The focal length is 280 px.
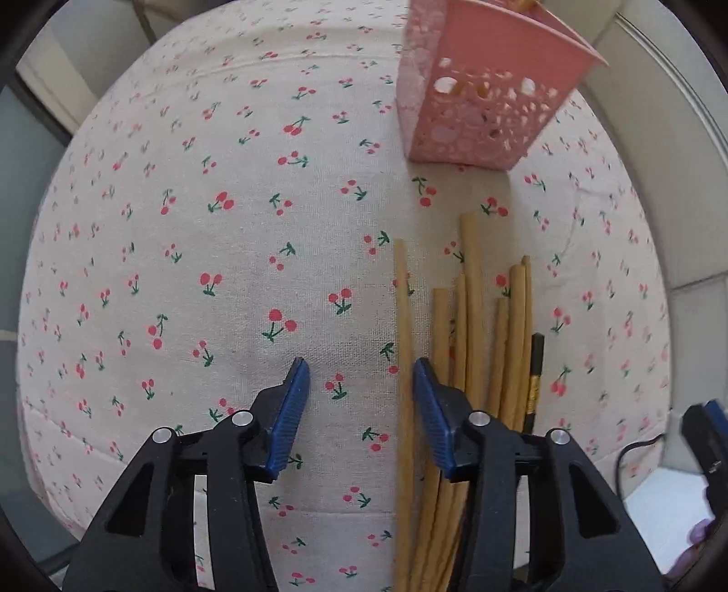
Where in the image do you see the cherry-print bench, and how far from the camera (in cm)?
[228, 228], 12.0 cm

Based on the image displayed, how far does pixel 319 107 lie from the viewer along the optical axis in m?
0.135

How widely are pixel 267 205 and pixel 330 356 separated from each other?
0.248 ft

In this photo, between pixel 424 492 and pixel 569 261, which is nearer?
pixel 424 492

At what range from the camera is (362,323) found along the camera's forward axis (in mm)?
115

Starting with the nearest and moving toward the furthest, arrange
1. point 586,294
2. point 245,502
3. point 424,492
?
point 245,502, point 424,492, point 586,294

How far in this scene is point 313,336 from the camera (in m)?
0.113

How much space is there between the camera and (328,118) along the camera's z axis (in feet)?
0.439

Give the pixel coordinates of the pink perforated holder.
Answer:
(478, 109)

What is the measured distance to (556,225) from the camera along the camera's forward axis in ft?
0.426

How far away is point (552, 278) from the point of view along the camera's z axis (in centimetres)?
12.4

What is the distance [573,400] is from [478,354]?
0.232 ft

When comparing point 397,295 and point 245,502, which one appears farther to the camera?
point 397,295

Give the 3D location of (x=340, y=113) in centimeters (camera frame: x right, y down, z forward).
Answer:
(-1.3, -10.5, 13.5)

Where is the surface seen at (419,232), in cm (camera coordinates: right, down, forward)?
(2.5, -2.9, 12.3)

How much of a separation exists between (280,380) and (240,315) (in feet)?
0.108

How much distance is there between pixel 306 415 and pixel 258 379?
0.025 m

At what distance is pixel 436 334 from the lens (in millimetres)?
114

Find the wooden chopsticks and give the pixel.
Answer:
(473, 328)

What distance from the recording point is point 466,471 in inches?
2.37
